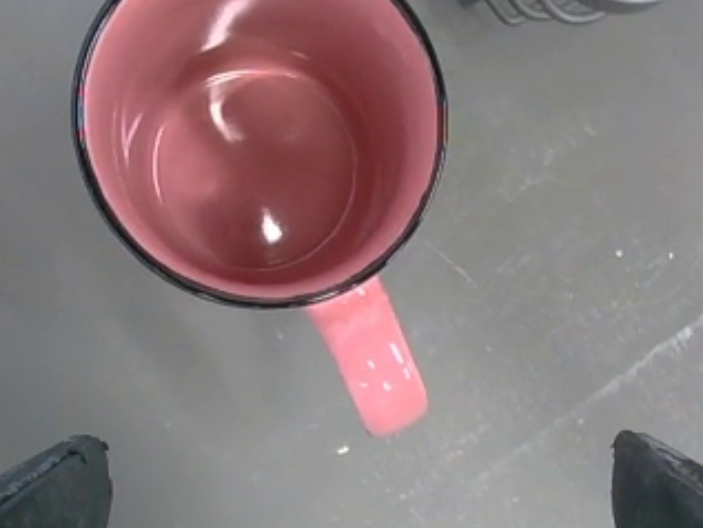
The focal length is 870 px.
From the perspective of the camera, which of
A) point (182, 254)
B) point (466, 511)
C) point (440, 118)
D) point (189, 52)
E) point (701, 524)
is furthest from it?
point (466, 511)

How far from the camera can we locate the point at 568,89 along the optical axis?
33.5 cm

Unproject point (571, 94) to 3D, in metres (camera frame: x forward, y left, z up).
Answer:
(0.335, -0.083, 0.064)

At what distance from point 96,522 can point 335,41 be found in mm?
155

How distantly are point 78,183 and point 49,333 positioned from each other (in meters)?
0.055

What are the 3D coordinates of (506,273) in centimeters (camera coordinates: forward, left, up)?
(33.1, -5.9, -0.4)

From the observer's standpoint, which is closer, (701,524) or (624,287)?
(701,524)

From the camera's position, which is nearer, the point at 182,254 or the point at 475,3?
the point at 182,254

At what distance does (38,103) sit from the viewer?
1.015 ft

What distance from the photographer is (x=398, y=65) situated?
223 millimetres

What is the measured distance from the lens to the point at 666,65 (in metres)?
0.340

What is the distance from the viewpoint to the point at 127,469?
1.027 ft

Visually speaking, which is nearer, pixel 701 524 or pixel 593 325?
pixel 701 524

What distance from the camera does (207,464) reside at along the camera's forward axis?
0.317 meters

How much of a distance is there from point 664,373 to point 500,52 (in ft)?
0.459

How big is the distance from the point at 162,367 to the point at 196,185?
0.219 feet

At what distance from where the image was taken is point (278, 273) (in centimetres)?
31.0

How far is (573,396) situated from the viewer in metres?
0.335

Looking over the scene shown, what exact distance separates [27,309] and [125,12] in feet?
0.474

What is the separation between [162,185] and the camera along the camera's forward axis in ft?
1.008

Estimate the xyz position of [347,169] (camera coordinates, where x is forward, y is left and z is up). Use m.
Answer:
(0.316, 0.002, 0.033)

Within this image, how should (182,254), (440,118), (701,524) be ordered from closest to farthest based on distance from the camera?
(701,524) → (440,118) → (182,254)

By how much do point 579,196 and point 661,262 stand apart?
0.042m
